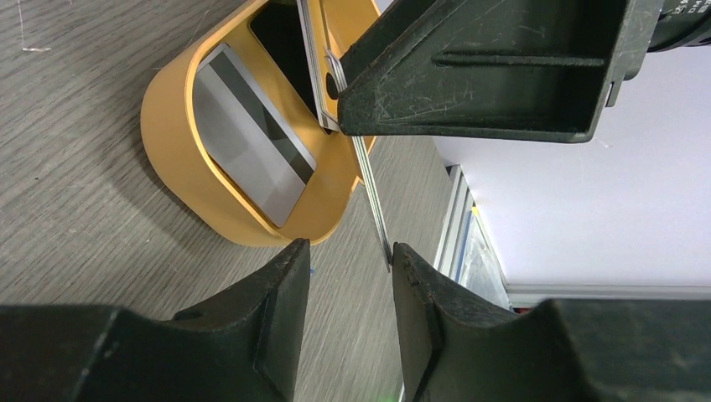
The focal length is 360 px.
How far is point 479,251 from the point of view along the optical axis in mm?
517

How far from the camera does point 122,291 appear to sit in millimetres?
141

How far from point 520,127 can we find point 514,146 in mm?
366

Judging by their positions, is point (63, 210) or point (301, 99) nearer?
point (63, 210)

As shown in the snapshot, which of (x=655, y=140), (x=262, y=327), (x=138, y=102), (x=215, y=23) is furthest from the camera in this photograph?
(x=655, y=140)

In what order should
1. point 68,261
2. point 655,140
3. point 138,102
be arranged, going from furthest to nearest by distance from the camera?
point 655,140 > point 138,102 > point 68,261

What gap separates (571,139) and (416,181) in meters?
0.268

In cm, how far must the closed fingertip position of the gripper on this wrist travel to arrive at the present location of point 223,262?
7.0

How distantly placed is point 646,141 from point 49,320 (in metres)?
0.499

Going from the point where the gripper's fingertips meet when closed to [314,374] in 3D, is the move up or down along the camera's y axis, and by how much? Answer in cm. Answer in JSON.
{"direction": "down", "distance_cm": 8.9}

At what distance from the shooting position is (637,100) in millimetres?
361

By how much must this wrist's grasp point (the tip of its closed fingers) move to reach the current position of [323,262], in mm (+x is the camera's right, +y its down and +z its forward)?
(-19, 22, 93)

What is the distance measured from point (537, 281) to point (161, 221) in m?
0.629

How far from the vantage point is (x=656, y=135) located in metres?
0.380

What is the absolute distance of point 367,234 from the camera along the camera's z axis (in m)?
0.291

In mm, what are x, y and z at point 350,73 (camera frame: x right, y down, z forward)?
(-2, -58, 162)

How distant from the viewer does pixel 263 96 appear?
20.2 cm

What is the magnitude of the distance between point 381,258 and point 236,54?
0.622 feet

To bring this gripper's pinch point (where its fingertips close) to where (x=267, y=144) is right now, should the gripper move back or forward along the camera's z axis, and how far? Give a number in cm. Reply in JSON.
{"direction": "forward", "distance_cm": 5.0}

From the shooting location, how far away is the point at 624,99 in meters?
0.364

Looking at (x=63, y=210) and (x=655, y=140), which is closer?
(x=63, y=210)

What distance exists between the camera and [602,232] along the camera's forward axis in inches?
19.65

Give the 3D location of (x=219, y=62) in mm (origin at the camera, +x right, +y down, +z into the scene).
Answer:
(-68, -70, 179)

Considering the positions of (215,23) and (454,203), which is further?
(454,203)

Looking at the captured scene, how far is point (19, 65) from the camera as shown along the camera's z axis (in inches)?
4.80

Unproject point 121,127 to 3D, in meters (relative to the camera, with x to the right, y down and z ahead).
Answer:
(-0.095, -0.031, 0.147)

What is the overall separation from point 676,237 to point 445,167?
1.011 feet
